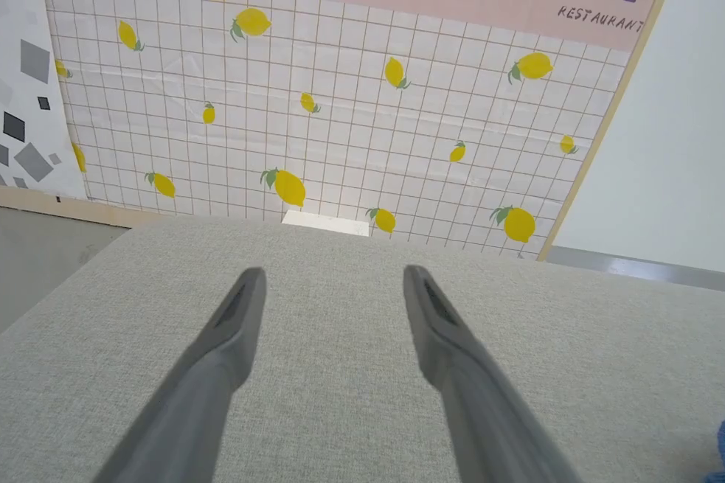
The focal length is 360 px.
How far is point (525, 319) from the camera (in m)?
0.310
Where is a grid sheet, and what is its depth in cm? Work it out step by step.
Location: (366, 150)
Edges: (62, 84), (588, 149)
Span in pixels = √((588 - 62)² + (149 - 84)²) = 530 px
True span ≈ 122.2 cm
Depth = focal length × true span / span in pixels = 360 × 122.2 / 530 = 83.0 cm
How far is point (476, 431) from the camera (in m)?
0.066
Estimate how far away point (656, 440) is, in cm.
21.7
